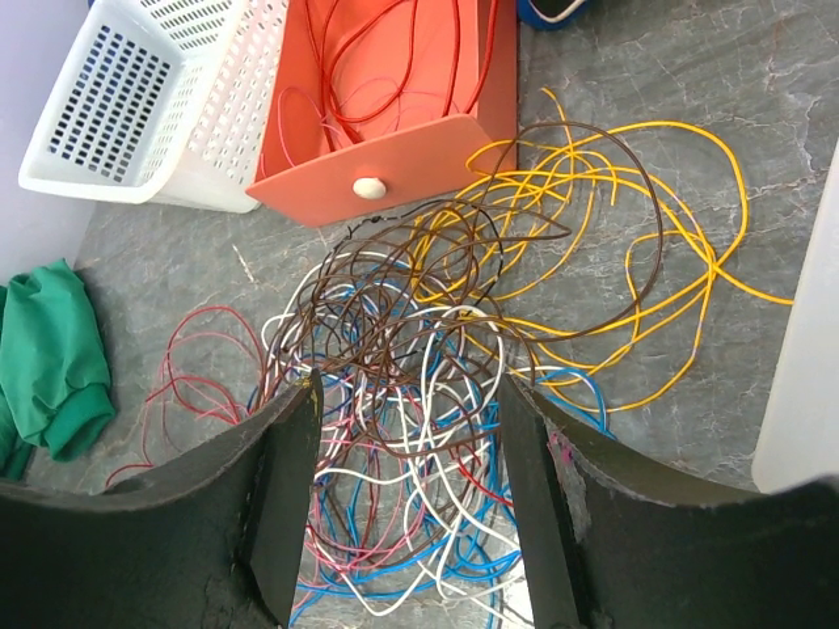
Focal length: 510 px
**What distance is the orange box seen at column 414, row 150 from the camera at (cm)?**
Approx. 30.0 centimetres

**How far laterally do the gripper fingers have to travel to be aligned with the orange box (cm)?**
0.2 centimetres to the right

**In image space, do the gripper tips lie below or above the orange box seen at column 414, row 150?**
Below

